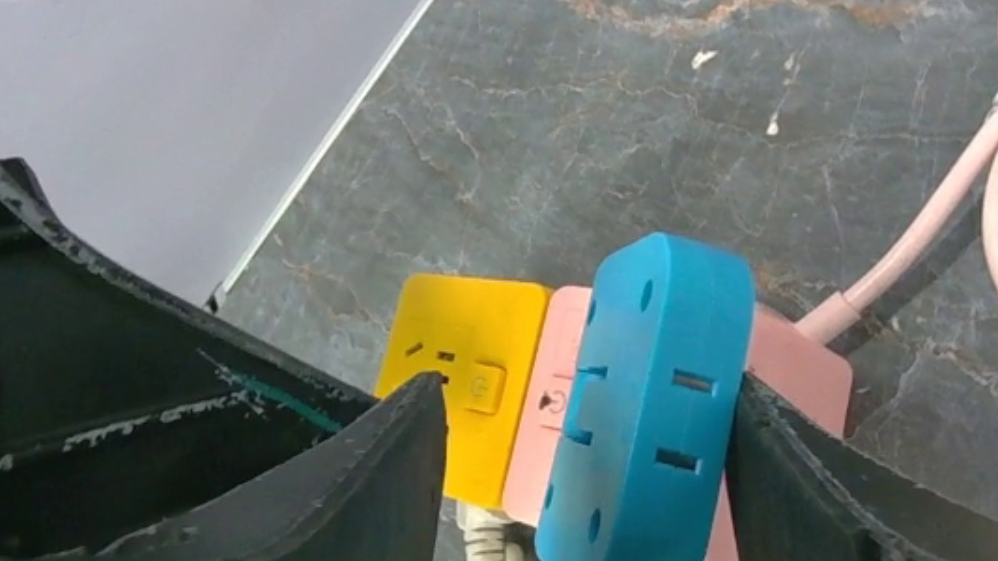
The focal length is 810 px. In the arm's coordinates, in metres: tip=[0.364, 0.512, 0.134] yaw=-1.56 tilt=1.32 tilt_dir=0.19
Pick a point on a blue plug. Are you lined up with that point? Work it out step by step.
Blue plug: at (658, 369)
Going straight down, the gripper lands at: (583, 387)
Error right in the image ≈ 0.022 m
Error up in the image ≈ -0.003 m
Image right, in the arm's axes = (cos(yaw), sin(yaw)) = (cos(-1.56), sin(-1.56)) = (0.011, -1.000)
Image up, in the arm's axes = (-sin(yaw), cos(yaw)) = (1.000, 0.011)
Move = error right · image right + error up · image up = 0.022 · (0.011, -1.000) + (-0.003) · (1.000, 0.011) = (-0.003, -0.022) m
Goal = tip + move = (0.364, 0.512) + (-0.003, -0.022) = (0.361, 0.490) m
Distance to move = √((-0.003)² + (-0.022)²) = 0.022 m
Lined up (within 0.02 m)? 0.022 ≥ 0.02, so no
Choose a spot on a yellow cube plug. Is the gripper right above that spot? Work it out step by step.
Yellow cube plug: at (466, 320)
Going straight down, the gripper lands at: (583, 387)
Error right in the image ≈ -0.063 m
Error up in the image ≈ 0.036 m
Image right, in the arm's axes = (cos(yaw), sin(yaw)) = (cos(-1.56), sin(-1.56)) = (0.011, -1.000)
Image up, in the arm's axes = (-sin(yaw), cos(yaw)) = (1.000, 0.011)
Move = error right · image right + error up · image up = -0.063 · (0.011, -1.000) + 0.036 · (1.000, 0.011) = (0.035, 0.063) m
Goal = tip + move = (0.364, 0.512) + (0.035, 0.063) = (0.399, 0.575) m
Distance to move = √(0.035² + 0.063²) = 0.072 m
Lined up (within 0.02 m)? 0.072 ≥ 0.02, so no
